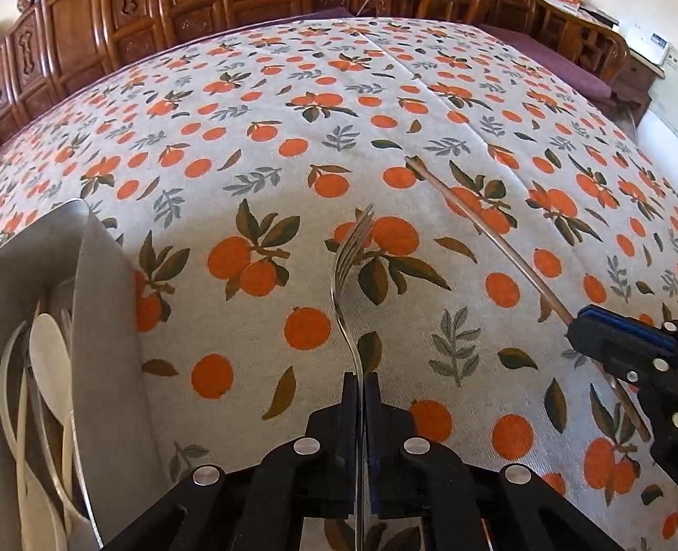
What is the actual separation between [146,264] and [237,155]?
0.330 feet

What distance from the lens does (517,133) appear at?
0.240 meters

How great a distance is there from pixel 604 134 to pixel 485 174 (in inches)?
9.99

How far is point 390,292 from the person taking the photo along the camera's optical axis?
154 millimetres

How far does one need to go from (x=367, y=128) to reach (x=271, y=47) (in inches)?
10.54

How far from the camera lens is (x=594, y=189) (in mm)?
205

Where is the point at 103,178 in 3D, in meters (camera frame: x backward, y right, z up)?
(-0.217, -0.206, 0.088)

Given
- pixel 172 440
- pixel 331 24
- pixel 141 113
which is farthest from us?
pixel 331 24

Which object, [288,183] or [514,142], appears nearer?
[288,183]

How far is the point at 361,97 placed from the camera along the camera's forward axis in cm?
25.9

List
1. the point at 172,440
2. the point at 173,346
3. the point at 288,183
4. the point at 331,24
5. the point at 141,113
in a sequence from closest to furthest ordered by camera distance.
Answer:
the point at 172,440 < the point at 173,346 < the point at 288,183 < the point at 141,113 < the point at 331,24

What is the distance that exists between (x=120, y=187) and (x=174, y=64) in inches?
11.99

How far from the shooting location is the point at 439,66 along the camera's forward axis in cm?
31.6

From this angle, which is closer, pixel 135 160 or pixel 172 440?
pixel 172 440

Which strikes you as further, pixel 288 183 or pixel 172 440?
pixel 288 183

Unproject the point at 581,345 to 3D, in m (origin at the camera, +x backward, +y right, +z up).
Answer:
(-0.114, 0.109, -0.030)

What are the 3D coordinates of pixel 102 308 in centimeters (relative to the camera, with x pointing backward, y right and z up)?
(-11.2, -10.2, -1.2)

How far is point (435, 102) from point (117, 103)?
39.1 centimetres

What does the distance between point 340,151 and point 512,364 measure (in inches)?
6.70

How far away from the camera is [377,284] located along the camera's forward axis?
15.6cm

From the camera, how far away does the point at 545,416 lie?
117mm

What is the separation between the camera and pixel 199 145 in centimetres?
22.6

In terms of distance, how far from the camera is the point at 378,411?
92mm
